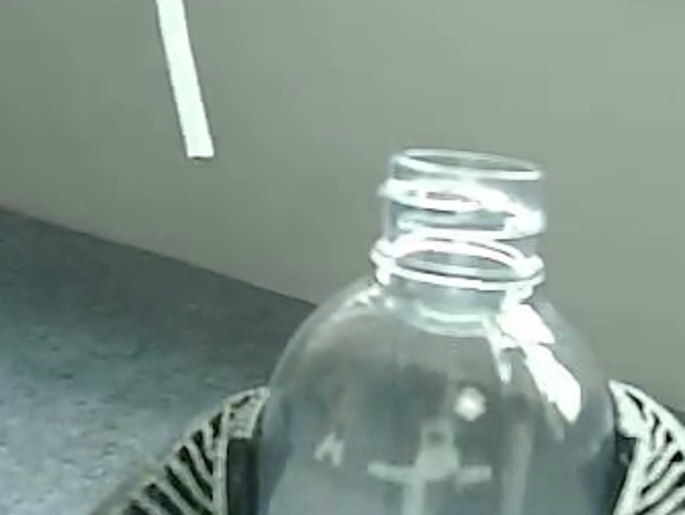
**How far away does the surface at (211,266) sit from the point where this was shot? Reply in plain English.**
Depth: 62.6 cm.

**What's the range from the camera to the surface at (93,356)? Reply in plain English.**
Depth: 49.7 cm.

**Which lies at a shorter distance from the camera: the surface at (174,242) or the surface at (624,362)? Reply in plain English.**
It looks like the surface at (624,362) is nearer.

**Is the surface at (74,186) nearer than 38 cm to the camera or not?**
no

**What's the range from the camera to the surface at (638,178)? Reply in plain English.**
Roughly 46.1 cm from the viewpoint.

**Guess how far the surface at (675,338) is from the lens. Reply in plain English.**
Close to 47.3 cm.

